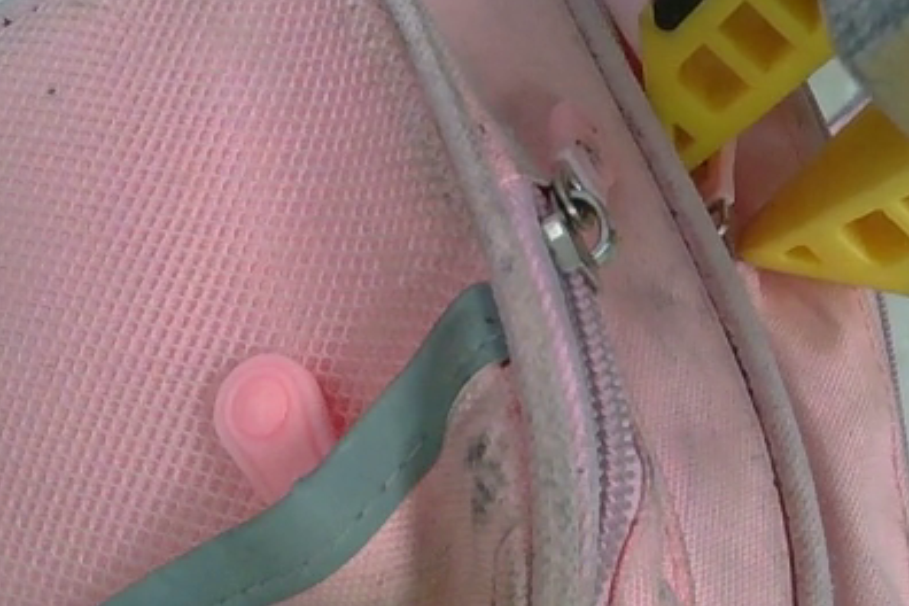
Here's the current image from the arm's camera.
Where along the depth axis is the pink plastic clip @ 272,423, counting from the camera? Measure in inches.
Around 4.4 in.
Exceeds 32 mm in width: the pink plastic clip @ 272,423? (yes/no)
No.
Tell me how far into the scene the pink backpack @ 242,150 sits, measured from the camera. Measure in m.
Around 0.118 m.
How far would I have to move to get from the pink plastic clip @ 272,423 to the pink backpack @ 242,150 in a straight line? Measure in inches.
Around 1.4 in.
